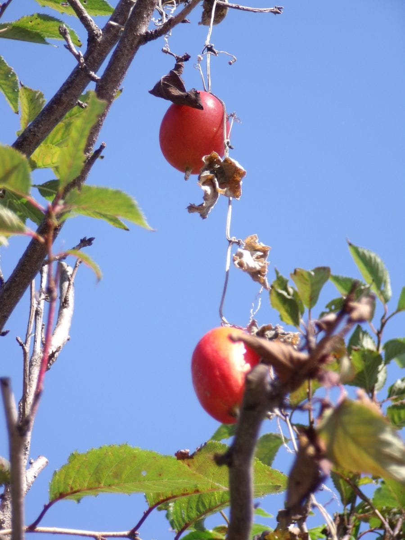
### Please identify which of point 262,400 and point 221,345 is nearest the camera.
Should be point 262,400.

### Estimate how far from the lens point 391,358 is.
Somewhere near 50.2 cm.

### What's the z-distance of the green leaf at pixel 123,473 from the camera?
Maybe 54.2 cm.

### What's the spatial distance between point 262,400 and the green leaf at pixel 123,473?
22.5 cm

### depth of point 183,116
It's roughly 74.2 cm from the lens.

